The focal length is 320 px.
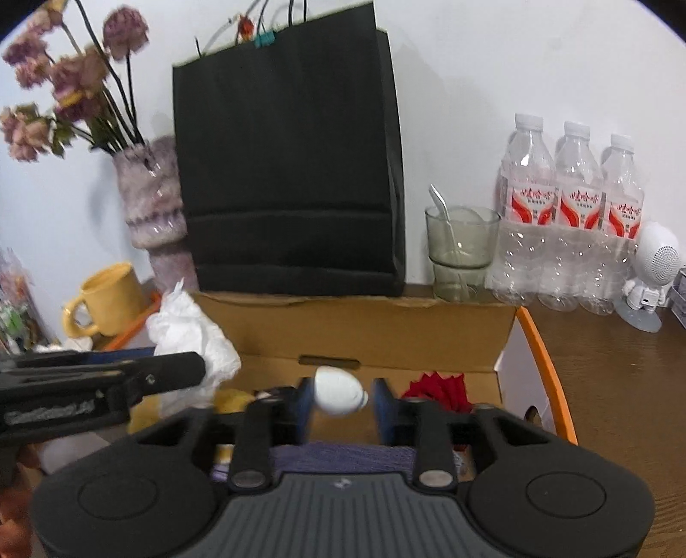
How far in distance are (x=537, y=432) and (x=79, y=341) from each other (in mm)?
500

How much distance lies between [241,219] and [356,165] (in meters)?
0.145

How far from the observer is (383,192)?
26.9cm

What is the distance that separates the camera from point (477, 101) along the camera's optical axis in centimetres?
29.1

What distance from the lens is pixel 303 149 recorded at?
27.5 cm

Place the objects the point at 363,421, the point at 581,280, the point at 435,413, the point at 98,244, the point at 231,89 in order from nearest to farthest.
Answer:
the point at 435,413 < the point at 363,421 < the point at 231,89 < the point at 581,280 < the point at 98,244

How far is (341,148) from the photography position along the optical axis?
26.1 centimetres

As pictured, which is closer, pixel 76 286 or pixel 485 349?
pixel 485 349

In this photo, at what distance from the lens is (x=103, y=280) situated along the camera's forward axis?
0.396 m

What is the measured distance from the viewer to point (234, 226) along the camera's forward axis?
340 mm

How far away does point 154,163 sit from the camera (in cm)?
33.0

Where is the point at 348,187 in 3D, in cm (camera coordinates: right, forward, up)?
(0.3, 27.9, 11.2)

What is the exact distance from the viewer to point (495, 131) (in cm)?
30.4

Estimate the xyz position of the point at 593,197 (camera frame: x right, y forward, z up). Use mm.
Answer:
(274, 256, 123)

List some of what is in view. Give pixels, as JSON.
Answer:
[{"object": "glass", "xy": [461, 253]}]

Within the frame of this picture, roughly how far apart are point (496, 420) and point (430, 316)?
17.4 centimetres

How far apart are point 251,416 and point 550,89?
0.428m

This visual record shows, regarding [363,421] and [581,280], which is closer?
[363,421]
